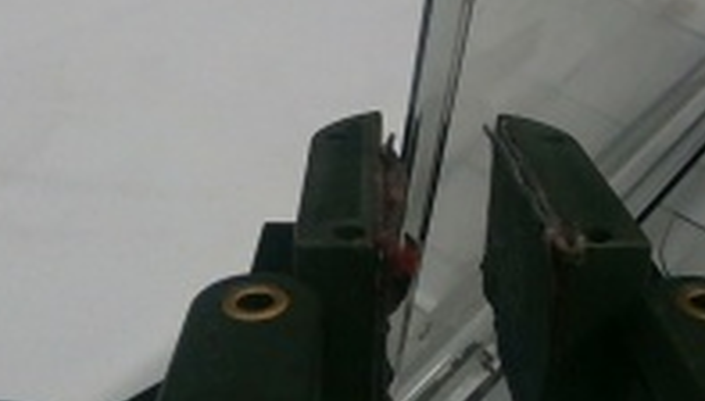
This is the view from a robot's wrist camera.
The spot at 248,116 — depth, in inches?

10.8 in

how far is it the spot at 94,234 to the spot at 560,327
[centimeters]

18.0 cm

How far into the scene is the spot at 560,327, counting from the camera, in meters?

0.075 m

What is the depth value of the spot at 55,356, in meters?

0.198 m

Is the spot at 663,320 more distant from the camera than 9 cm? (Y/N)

N

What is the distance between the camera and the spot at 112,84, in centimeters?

28.3 cm

